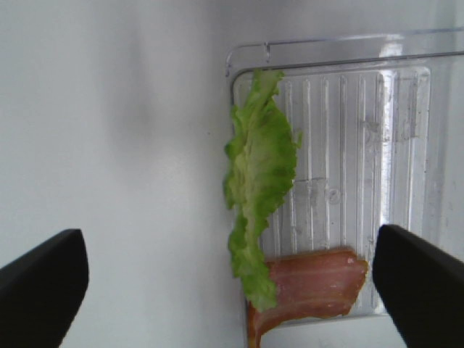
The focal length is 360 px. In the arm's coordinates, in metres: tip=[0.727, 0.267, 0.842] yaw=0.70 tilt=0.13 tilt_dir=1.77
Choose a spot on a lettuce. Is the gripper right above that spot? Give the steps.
Lettuce: at (262, 150)
Going straight down, the gripper lands at: (216, 165)
Offset right in the image ≈ 0.026 m
Offset up in the image ≈ 0.014 m
Image right, in the arm's axes = (cos(yaw), sin(yaw)) = (cos(0.70), sin(0.70)) = (0.765, 0.644)
Image up, in the arm's axes = (-sin(yaw), cos(yaw)) = (-0.644, 0.765)
Move = offset right * image right + offset up * image up = 0.026 * (0.765, 0.644) + 0.014 * (-0.644, 0.765) = (0.011, 0.027) m
New position = tip + move = (0.727, 0.267) + (0.011, 0.027) = (0.738, 0.294) m
Distance to move = sqrt(0.011^2 + 0.027^2) = 0.029 m
Lined up (within 0.02 m)? 0.029 >= 0.02, so no
